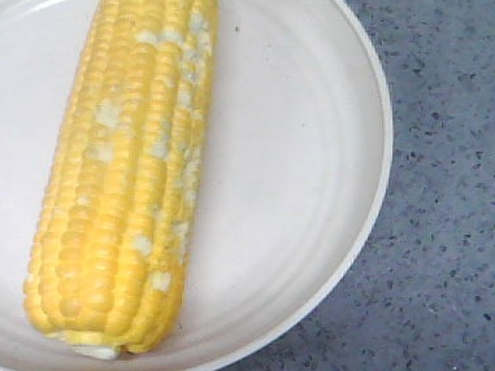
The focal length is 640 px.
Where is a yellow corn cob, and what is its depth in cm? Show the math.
Pixel: (104, 284)
Edge pixels: (55, 160), (198, 181)
Size in pixels = sqrt((198 - 55)**2 + (181 - 160)**2) = 145 px
Actual size ~ 4.4 cm
Depth = focal length * actual size / size in pixels = 640 * 4.4 / 145 = 19.4 cm
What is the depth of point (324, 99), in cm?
24.9
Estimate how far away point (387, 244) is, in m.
0.236
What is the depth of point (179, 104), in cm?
20.4
